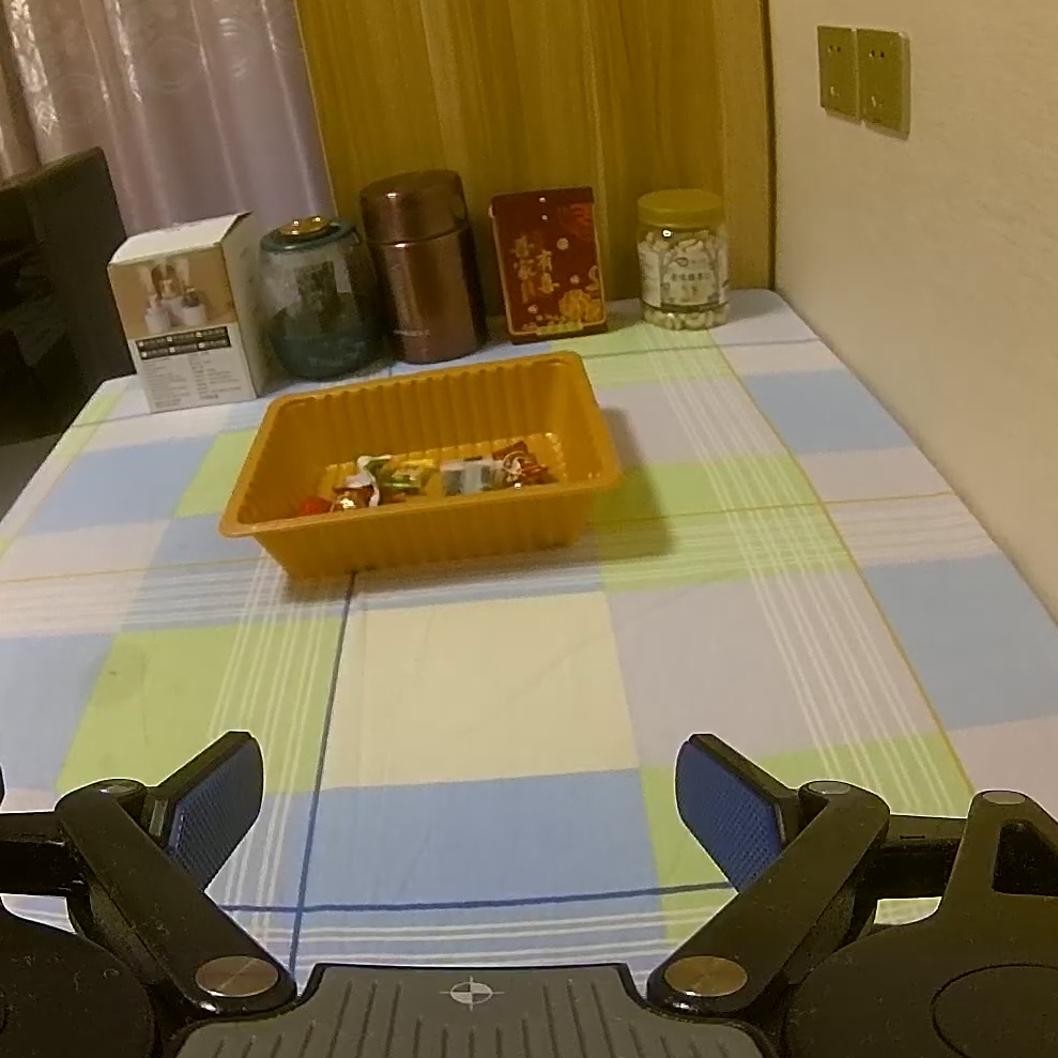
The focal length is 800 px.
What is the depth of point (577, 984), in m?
0.056
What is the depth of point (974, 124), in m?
0.412
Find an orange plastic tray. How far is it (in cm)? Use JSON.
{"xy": [469, 410], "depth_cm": 67.9}
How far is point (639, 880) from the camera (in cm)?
34.9
